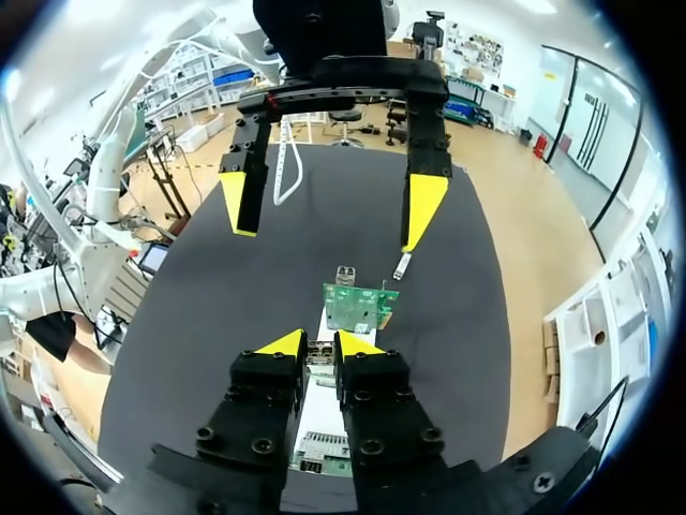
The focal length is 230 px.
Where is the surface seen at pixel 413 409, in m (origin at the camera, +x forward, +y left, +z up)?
(0.067, -0.032, -0.061)

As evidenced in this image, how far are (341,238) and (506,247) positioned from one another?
151.5cm

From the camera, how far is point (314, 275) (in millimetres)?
364

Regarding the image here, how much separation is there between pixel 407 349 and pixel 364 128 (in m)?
2.661

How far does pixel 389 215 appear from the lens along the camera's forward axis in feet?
1.435

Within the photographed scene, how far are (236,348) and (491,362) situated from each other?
1.266ft

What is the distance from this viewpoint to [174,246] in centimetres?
41.9

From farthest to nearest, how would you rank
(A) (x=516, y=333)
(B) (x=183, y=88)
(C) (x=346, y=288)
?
1. (B) (x=183, y=88)
2. (A) (x=516, y=333)
3. (C) (x=346, y=288)

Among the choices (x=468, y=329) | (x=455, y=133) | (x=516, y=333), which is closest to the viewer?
(x=468, y=329)

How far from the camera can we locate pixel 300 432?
0.216m

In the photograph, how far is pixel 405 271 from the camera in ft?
1.175

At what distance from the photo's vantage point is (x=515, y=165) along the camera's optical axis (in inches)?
78.10

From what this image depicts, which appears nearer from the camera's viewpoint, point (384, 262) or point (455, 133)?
point (384, 262)

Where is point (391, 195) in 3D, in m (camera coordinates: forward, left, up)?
(0.471, -0.135, 0.120)

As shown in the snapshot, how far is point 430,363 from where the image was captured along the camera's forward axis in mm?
265

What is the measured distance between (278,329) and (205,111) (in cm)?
510.7

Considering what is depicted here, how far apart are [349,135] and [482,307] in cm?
248.6

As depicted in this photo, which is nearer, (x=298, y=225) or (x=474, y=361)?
(x=474, y=361)

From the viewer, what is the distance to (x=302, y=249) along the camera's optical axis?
397mm

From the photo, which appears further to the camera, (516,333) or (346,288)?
(516,333)

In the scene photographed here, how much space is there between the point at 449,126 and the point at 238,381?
355.8 cm

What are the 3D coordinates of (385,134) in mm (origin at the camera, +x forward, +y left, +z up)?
(2346, -650, 1358)

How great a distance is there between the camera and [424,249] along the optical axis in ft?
1.255
